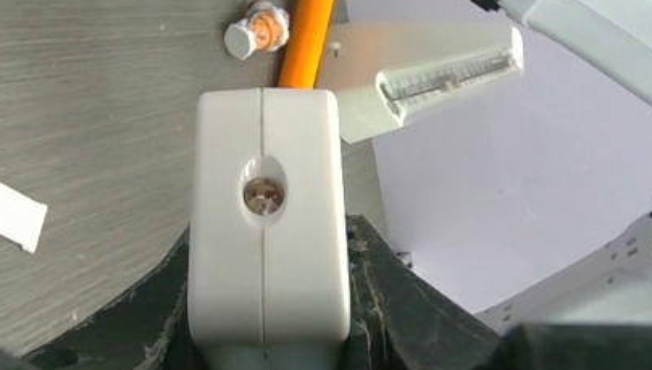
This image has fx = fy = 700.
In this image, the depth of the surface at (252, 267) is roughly 8.6 cm.
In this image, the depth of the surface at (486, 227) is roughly 85.9 cm.
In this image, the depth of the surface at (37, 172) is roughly 37.2 cm.
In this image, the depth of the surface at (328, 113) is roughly 9.4 cm.
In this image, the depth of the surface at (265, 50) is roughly 62.0 cm.
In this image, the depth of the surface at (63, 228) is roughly 38.5 cm.
